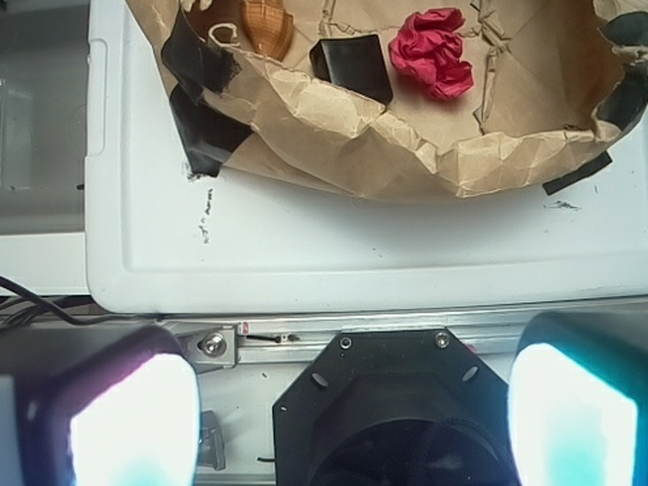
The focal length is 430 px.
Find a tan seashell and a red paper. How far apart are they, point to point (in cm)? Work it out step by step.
Tan seashell: at (265, 20), depth: about 27.8 cm
Red paper: at (433, 53), depth: about 26.3 cm
Gap in the image plane: about 10.9 cm
Depth gap = 27.8 - 26.3 = 1.5 cm
Distance = sqrt(gap in the image plane^2 + depth gap^2) = sqrt(10.9^2 + 1.5^2) = 11.0 cm
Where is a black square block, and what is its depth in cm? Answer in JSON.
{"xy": [354, 60], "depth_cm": 27.2}
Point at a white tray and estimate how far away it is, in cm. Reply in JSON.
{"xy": [386, 246], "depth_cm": 28.4}
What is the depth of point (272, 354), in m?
0.279
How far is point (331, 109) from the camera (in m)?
0.186
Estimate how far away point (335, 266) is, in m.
0.283
